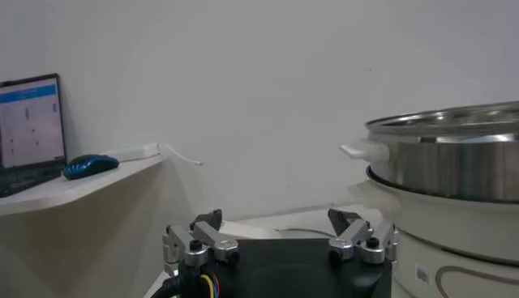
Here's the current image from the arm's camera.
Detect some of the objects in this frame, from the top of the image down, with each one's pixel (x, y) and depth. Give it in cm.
1. white power strip: [151, 150], 62.6 cm
2. black laptop: [32, 151], 65.8 cm
3. stainless steel steamer basket: [471, 153], 23.8 cm
4. blue computer mouse: [80, 167], 46.5 cm
5. white electric steamer pot: [448, 180], 25.5 cm
6. white power strip: [235, 229], 45.4 cm

